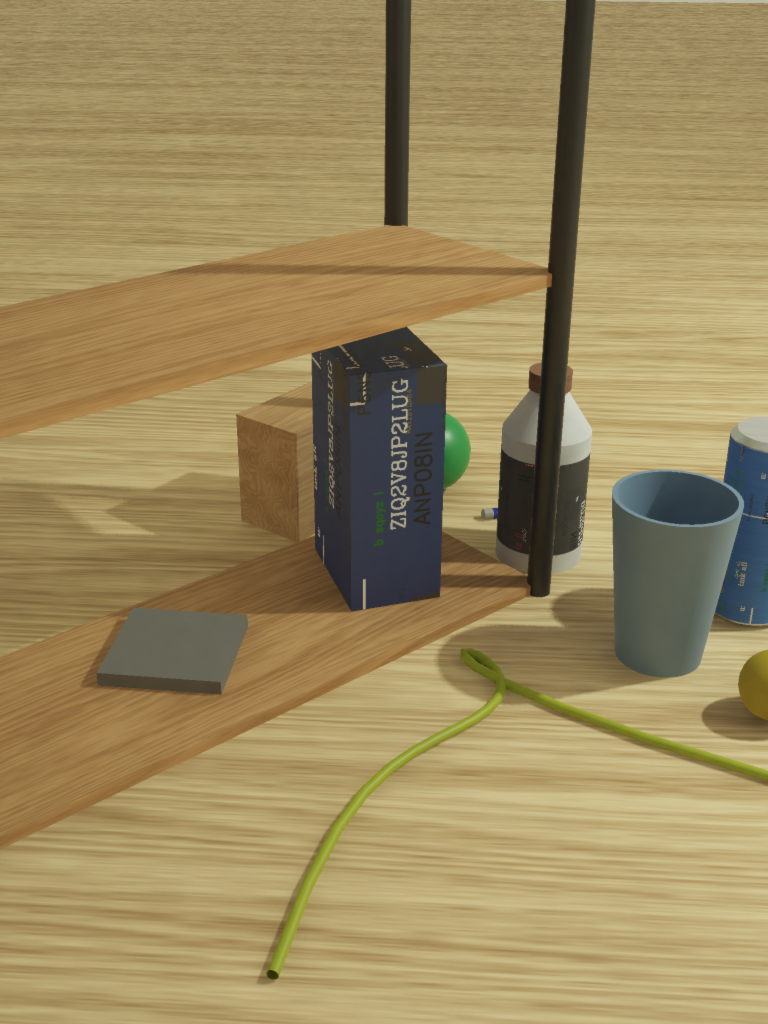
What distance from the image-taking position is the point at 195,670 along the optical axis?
0.769 meters

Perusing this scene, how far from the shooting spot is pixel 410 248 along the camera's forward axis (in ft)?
2.724

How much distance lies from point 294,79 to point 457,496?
2.245 m

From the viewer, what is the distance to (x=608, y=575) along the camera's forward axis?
0.910 m

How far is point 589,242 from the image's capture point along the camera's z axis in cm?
171.8

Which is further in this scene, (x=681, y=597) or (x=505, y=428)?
(x=505, y=428)

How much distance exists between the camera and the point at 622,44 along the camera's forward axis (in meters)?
3.645

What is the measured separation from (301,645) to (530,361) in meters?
0.584

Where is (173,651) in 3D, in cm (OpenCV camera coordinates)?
(-13.1, 8.7, 78.8)

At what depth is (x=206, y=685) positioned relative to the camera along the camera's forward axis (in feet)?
2.497

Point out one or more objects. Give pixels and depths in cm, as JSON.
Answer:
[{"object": "cup", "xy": [669, 566], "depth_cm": 75.0}]

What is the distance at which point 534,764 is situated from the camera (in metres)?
0.718

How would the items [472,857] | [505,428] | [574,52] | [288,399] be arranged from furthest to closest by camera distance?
[288,399], [505,428], [574,52], [472,857]

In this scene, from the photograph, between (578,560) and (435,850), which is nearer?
(435,850)

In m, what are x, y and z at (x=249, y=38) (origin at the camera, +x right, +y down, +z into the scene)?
(-0.394, -1.388, 3.711)

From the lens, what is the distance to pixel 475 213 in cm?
185.7

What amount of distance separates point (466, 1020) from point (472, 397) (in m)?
0.737

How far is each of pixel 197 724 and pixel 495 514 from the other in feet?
1.107
